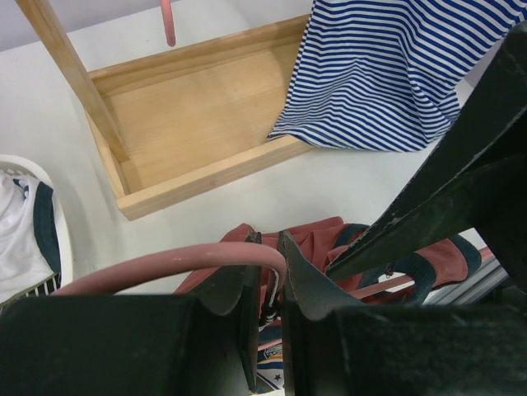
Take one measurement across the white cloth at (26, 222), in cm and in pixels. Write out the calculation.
Actual size: about 13.1 cm
Edge pixels: (26, 176), (26, 289)
Size in the image = 289 - 176 = 113 px
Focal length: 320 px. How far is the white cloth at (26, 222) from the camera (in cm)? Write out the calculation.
Distance from the camera = focal length * actual size / size in the image = 320 * 13.1 / 113 = 37.1 cm
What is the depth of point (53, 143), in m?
0.497
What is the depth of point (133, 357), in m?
0.031
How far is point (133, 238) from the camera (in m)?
0.455
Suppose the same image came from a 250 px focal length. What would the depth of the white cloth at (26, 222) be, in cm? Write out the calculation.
Distance from the camera = focal length * actual size / size in the image = 250 * 13.1 / 113 = 29.0 cm
